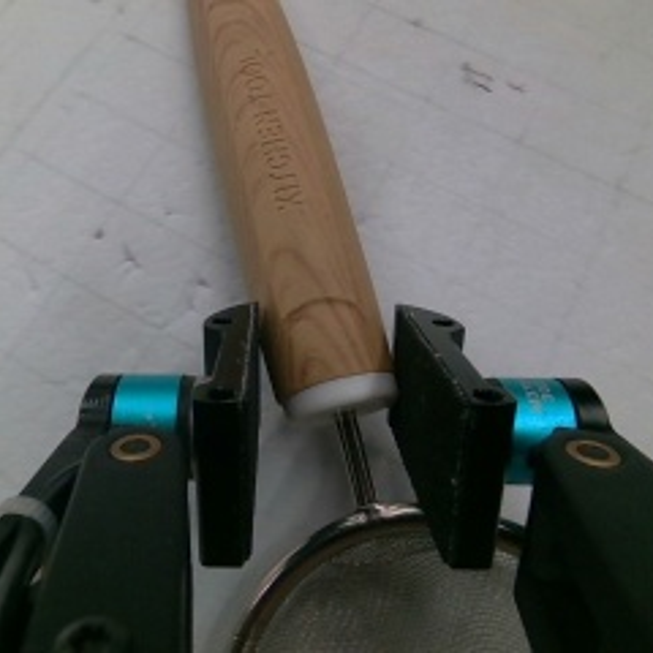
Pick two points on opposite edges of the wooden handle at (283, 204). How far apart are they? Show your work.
True size: about 1.9 cm
Endpoints: (233, 217), (341, 190)
Apparent size = sqrt((341 - 233)^2 + (217 - 190)^2) = 111 px
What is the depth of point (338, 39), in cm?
14.5
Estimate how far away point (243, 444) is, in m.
0.071
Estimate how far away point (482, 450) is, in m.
0.068
